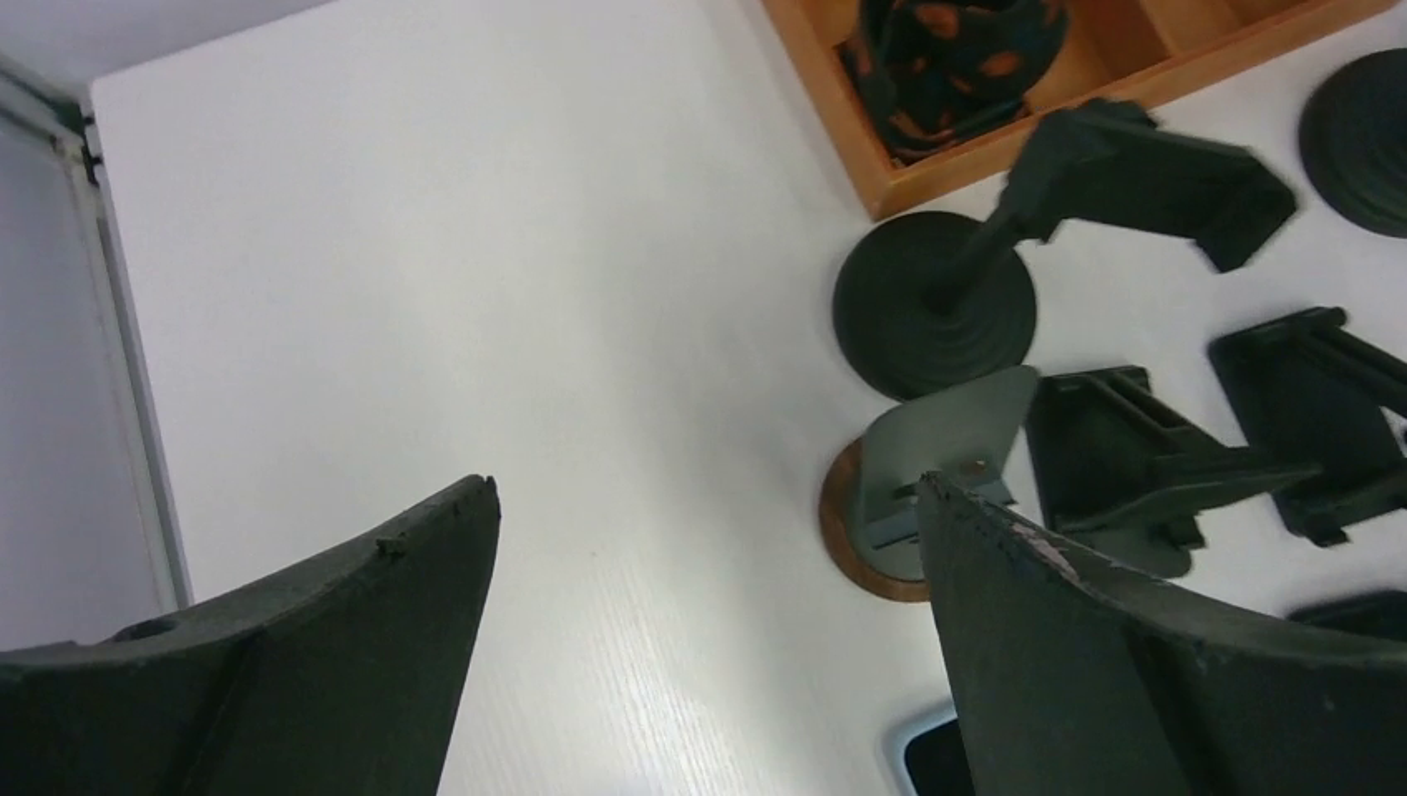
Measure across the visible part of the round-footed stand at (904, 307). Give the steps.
Real size ≈ 11.3 cm
Edges: (834, 330), (1026, 269)
Size in the image = √((1026 − 834)² + (330 − 269)²) = 201 px
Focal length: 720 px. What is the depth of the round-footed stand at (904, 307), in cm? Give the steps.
Distance = focal length × real size / size in the image = 720 × 11.3 / 201 = 40.5 cm
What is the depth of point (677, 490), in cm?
39.1
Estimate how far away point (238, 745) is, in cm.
6.7
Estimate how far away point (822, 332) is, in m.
0.405
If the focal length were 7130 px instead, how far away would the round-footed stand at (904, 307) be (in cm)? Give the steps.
Distance = focal length × real size / size in the image = 7130 × 11.3 / 201 = 400.8 cm
